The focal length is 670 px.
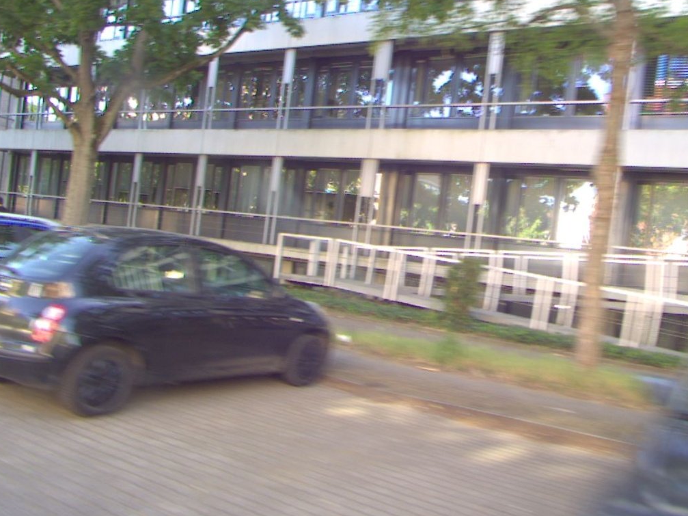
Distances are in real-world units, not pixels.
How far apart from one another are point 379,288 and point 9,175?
1011 inches

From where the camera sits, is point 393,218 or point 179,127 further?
point 179,127

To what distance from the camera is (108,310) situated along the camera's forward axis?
18.9ft

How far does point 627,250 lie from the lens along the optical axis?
628 inches

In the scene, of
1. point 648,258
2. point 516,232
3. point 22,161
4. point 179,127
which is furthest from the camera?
point 22,161

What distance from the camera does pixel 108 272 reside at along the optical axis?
5892 mm

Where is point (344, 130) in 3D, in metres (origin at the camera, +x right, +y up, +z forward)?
(0.09, 4.16, 23.47)

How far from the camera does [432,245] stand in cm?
2085

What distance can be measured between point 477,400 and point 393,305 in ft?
28.6

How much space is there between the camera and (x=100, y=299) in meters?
5.72

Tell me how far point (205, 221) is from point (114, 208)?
598 cm

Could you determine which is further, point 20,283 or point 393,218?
point 393,218

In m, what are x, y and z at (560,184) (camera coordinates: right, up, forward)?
(6.08, 2.00, 18.42)

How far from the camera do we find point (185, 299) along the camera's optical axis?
6.35 metres

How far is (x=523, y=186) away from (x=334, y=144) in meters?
6.28

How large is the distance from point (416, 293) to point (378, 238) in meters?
4.88

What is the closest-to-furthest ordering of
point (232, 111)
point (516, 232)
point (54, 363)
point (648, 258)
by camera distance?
point (54, 363) < point (648, 258) < point (516, 232) < point (232, 111)

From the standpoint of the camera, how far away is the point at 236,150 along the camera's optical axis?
24620 mm

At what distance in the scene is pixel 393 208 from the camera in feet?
71.3

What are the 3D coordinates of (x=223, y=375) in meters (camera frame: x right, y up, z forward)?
(-1.16, -1.10, 6.73)

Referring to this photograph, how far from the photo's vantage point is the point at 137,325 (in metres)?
5.95

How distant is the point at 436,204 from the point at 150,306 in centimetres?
1573
